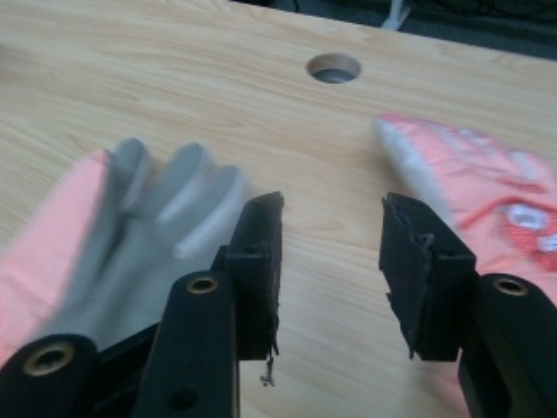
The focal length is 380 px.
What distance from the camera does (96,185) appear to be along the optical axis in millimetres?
191

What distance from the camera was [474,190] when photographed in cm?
18.7

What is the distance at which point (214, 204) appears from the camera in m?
0.22

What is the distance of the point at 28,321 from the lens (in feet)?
0.56

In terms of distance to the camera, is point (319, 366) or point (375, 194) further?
point (375, 194)

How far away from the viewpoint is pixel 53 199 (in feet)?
0.63

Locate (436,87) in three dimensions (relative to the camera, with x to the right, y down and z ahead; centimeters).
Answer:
(13.6, -10.4, 31.9)

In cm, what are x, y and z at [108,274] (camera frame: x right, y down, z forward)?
(-8.1, 3.1, 18.4)

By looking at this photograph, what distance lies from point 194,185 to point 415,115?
18.5 cm

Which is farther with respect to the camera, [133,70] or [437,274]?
[133,70]

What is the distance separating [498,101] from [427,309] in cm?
29.6

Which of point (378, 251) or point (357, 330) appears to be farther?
point (378, 251)

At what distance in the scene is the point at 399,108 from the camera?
0.999 ft

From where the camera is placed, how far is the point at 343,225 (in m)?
0.24

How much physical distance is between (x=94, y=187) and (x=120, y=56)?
0.23 m

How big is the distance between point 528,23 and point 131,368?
2040 mm

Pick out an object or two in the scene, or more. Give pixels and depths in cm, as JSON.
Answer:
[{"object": "grey-palmed glove", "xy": [110, 227], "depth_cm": 19.3}, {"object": "patched glove", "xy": [502, 201], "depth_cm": 18.6}]

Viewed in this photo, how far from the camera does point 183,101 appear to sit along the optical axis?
32.2 centimetres
